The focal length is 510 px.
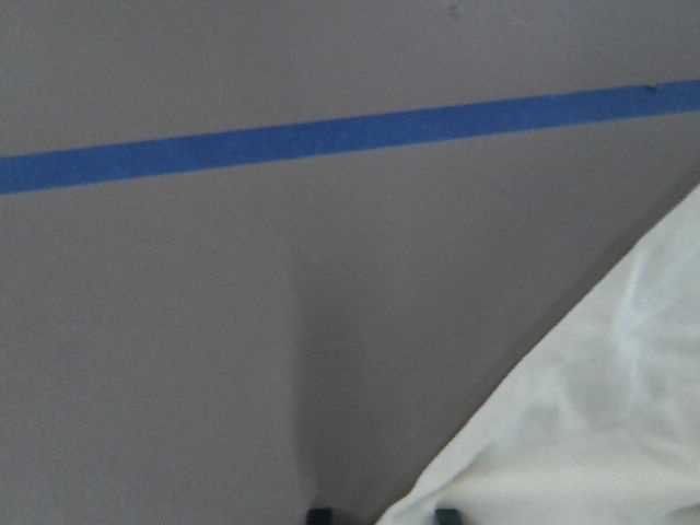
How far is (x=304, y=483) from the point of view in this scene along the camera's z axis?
0.492 feet

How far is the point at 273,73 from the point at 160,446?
4.41 inches

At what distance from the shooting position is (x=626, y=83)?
0.160 metres

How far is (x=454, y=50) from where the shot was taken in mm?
153

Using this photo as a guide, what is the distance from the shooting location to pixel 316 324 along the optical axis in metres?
0.150

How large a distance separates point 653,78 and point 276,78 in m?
0.119

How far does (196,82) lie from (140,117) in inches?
0.73

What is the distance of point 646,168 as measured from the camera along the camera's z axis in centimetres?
16.1

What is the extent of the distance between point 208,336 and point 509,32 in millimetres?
128

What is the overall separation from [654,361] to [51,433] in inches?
7.03

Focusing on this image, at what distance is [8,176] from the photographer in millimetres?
139

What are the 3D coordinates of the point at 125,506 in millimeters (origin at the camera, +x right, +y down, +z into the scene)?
(-64, 69, 144)

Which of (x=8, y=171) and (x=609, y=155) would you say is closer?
(x=8, y=171)

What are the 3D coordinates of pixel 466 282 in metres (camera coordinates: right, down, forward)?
(0.035, 0.005, 0.155)

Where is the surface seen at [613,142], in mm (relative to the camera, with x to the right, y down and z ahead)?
(82, -39, 160)

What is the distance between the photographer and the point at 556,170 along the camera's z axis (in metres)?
0.158

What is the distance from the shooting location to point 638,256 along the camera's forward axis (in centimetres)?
15.5

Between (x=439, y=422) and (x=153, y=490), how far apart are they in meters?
0.085

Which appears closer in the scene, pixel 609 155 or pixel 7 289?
pixel 7 289

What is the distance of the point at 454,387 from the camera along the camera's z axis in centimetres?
15.5
